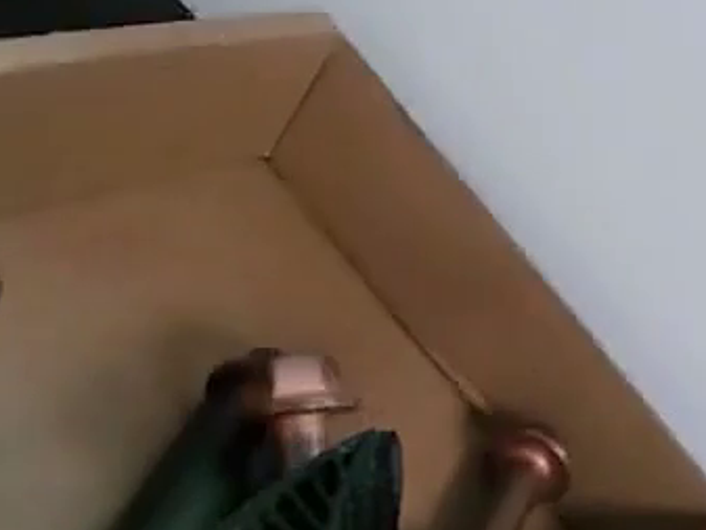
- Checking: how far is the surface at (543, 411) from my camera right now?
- 255mm
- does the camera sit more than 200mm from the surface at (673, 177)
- yes
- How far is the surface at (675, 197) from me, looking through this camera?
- 237mm
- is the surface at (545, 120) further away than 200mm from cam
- yes
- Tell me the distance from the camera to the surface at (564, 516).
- 258mm
